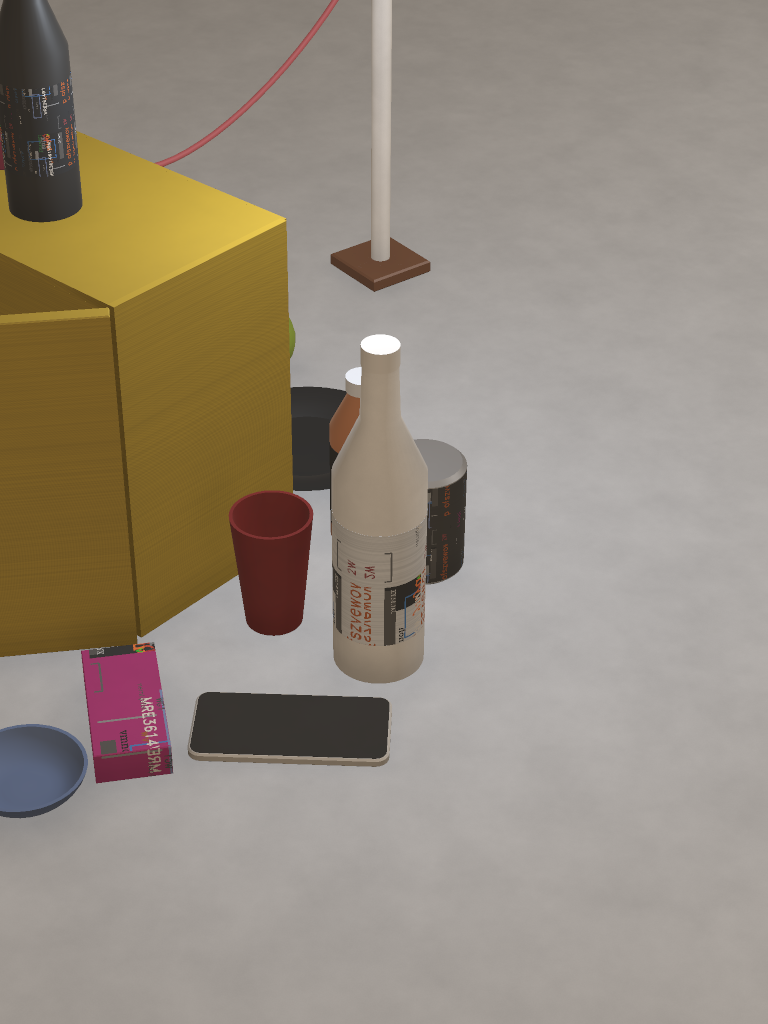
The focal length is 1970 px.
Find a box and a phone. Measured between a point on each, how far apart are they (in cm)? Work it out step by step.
Box: at (126, 713), depth ≈ 154.8 cm
Phone: at (291, 729), depth ≈ 156.5 cm
Difference in the image plane ≈ 13.0 cm
Depth difference = 156.5 − 154.8 = 1.7 cm
Total distance = √(difference in the image plane² + depth difference²) = √(13.0² + 1.7²) = 13.1 cm
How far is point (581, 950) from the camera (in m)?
1.39
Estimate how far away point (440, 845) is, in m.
1.47
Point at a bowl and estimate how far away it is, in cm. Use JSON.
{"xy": [38, 769], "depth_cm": 153.1}
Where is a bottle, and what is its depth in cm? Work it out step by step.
Location: (379, 530)
Edge pixels: (332, 509), (426, 509)
Size in pixels = 426 − 332 = 94 px
True size ≈ 7.4 cm
Depth = focal length × true size ÷ size in pixels = 1970 × 7.4 ÷ 94 = 155.1 cm
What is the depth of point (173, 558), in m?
1.66
